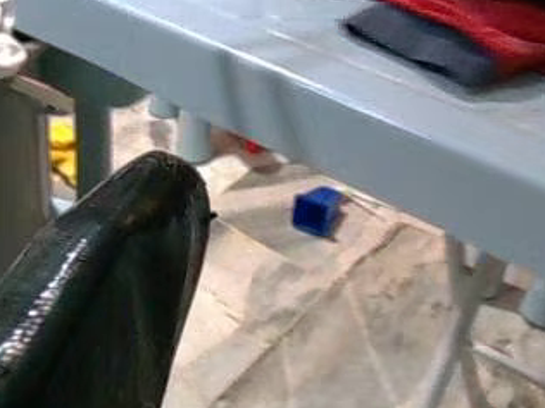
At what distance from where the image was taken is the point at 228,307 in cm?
120.7

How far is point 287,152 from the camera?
0.295 meters

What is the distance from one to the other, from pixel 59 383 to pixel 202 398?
3.369 feet

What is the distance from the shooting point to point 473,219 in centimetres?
24.6

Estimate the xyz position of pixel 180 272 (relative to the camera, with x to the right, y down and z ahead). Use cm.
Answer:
(-1.1, 0.9, 9.2)

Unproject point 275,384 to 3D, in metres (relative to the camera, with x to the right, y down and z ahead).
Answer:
(0.008, 0.269, 1.072)

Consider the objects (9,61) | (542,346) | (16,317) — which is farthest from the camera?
(542,346)

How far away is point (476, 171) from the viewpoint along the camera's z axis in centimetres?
23.9

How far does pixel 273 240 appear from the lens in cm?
135.4

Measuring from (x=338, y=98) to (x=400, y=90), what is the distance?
0.087 ft

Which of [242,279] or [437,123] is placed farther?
[242,279]

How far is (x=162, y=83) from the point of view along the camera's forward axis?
1.091ft

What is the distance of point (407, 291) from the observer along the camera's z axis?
1224mm

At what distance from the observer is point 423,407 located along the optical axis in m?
0.783

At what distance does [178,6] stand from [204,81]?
0.155ft

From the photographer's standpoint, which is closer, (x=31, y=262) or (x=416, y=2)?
(x=31, y=262)

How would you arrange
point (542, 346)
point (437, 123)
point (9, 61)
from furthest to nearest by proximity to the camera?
point (542, 346) > point (9, 61) > point (437, 123)

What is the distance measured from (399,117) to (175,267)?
0.585 feet

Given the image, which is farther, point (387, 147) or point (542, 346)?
point (542, 346)

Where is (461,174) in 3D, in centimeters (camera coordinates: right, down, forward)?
(6.8, -1.0, 24.4)

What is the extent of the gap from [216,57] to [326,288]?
0.967 m

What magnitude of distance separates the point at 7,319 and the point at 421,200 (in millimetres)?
208

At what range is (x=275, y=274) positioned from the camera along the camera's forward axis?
4.172ft
